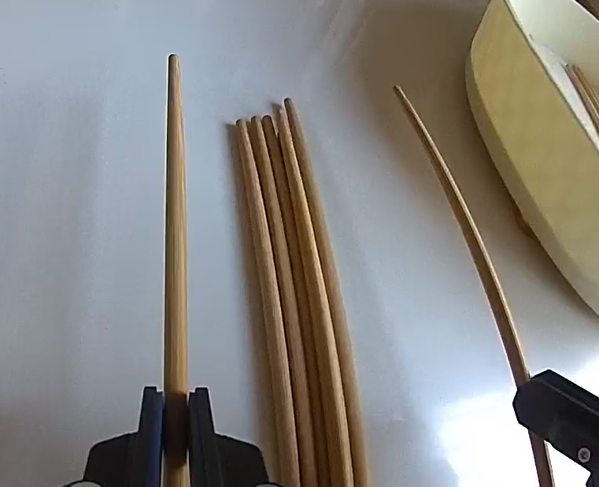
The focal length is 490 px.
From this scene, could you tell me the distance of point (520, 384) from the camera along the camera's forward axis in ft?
0.554

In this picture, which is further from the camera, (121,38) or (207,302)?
(121,38)

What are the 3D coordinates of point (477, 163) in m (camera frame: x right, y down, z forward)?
(0.114, -0.050, 0.288)

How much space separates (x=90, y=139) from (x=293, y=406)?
0.138 m

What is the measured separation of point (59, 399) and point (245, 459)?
0.088 meters

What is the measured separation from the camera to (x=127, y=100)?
0.680 feet

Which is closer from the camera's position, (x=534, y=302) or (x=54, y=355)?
(x=54, y=355)

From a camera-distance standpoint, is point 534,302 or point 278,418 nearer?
point 278,418

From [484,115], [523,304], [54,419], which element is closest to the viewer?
[54,419]

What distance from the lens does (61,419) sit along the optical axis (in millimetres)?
138

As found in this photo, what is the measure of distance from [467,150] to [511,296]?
0.094 metres

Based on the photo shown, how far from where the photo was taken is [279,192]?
212 millimetres

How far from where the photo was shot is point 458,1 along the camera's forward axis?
411 mm

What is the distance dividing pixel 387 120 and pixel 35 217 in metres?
0.194

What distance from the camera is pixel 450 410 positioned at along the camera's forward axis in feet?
0.661

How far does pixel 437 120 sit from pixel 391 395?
0.176 metres

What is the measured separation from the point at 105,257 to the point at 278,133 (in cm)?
10.1

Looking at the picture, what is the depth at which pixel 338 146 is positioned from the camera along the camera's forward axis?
0.799 feet

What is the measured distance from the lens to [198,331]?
0.563 feet

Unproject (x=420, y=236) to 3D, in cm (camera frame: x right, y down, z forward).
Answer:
(6.2, -0.4, 23.8)

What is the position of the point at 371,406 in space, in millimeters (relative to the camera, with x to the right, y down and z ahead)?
(31, 64, 186)

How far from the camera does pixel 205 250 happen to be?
188 millimetres

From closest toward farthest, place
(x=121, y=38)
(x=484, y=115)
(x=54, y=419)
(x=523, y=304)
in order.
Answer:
(x=54, y=419), (x=121, y=38), (x=523, y=304), (x=484, y=115)
